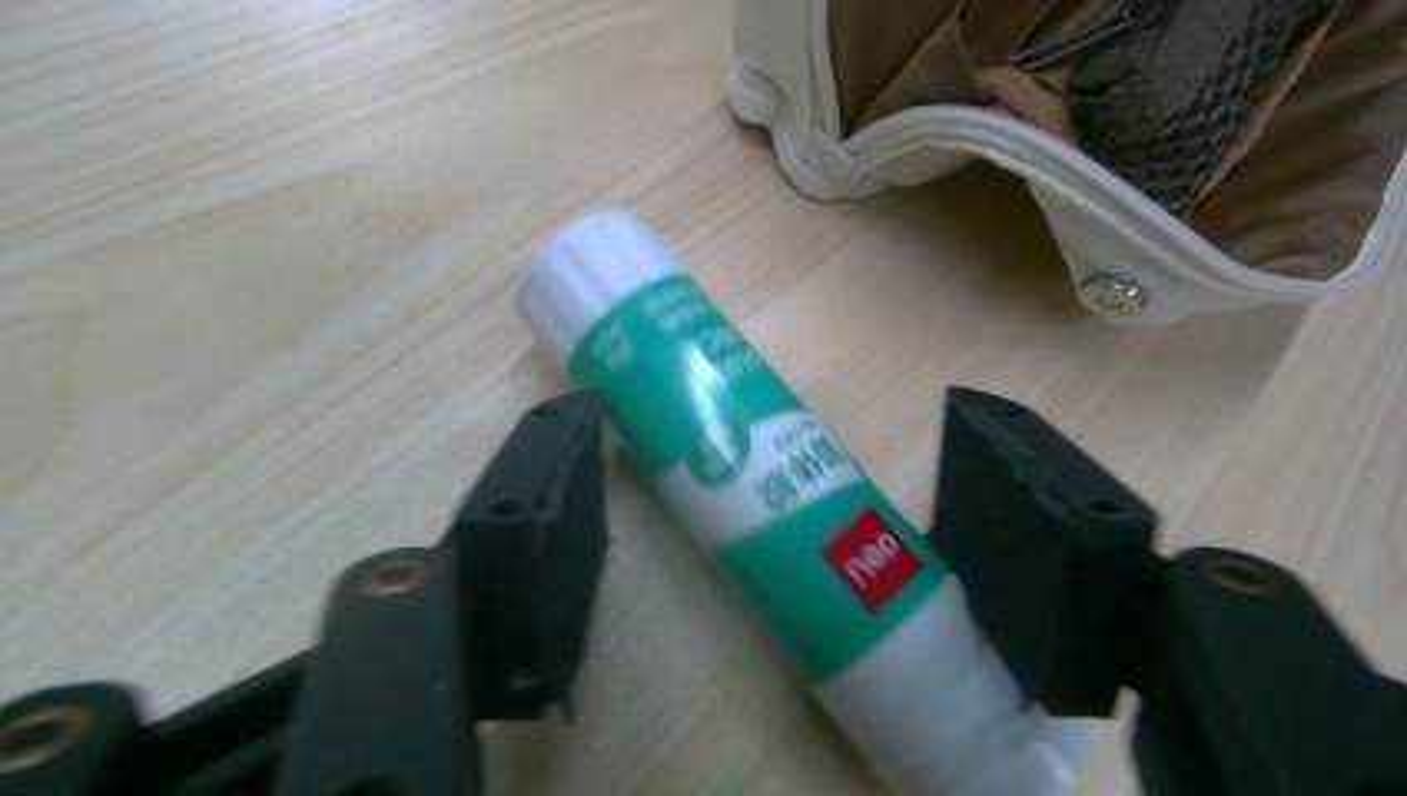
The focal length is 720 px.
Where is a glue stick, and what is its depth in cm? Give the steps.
Position in the image: (764, 499)
Edges: (731, 583), (862, 471)
Size in pixels = sqrt((862 - 731)^2 + (583 - 471)^2) = 172 px
Actual size: about 2.4 cm
Distance = focal length * actual size / size in pixels = 720 * 2.4 / 172 = 10.0 cm
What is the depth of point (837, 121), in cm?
13.1
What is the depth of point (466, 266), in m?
0.128
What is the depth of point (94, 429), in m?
0.105
